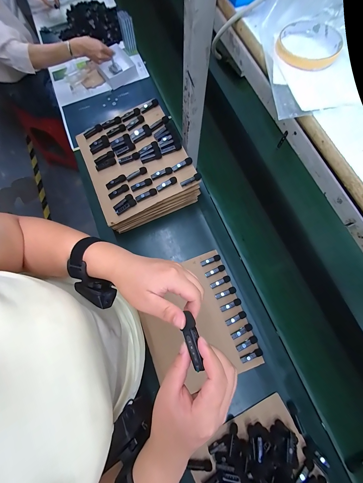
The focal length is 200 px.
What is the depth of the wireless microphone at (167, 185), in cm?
58.6
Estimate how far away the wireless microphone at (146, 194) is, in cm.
58.8
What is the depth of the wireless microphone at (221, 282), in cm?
63.2
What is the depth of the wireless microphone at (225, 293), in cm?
62.4
